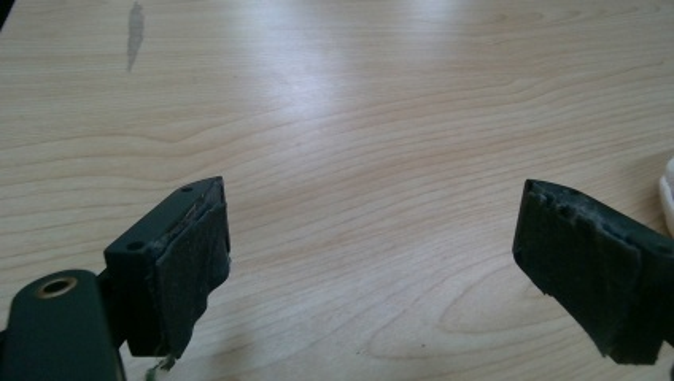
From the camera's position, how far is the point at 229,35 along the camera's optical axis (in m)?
0.234

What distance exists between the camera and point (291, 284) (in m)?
0.127

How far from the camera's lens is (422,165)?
0.570ft

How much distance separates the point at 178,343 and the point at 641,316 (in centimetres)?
9.0

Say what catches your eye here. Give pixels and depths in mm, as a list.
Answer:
- sock (668, 194): 162 mm

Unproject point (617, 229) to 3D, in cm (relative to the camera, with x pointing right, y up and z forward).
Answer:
(5.4, -0.7, 6.6)

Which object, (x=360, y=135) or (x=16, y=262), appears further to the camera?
(x=360, y=135)

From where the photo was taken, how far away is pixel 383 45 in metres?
0.249

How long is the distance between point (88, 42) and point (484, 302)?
0.261 meters

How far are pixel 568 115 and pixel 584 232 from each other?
18.4cm

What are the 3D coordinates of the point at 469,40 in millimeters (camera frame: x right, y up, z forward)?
(104, 119, 271)

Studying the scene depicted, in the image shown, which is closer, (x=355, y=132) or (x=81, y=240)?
(x=81, y=240)

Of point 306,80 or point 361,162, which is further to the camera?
point 306,80

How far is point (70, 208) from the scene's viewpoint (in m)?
0.136

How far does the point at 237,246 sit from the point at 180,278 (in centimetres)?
6.4

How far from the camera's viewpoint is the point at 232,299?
12.0 cm

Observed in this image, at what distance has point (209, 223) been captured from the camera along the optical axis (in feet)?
0.269

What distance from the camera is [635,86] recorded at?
9.96 inches
